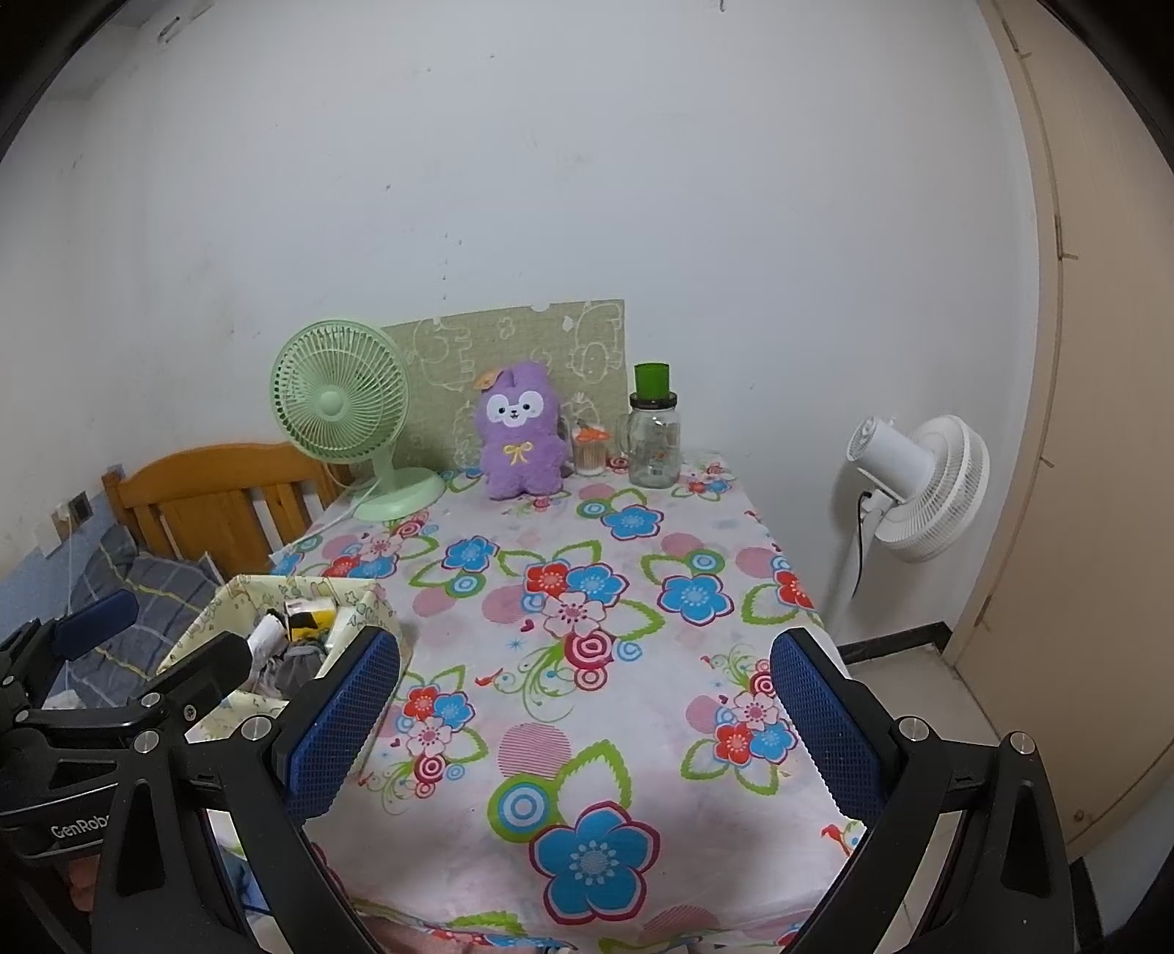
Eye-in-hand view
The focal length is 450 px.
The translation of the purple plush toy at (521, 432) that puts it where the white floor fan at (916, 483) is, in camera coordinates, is 68.5 centimeters right, 7.5 centimeters down and 5.1 centimeters back.
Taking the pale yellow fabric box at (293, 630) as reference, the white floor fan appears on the right side in the photo.
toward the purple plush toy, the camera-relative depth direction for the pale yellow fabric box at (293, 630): farther
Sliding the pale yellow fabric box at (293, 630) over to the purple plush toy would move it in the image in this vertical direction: up.
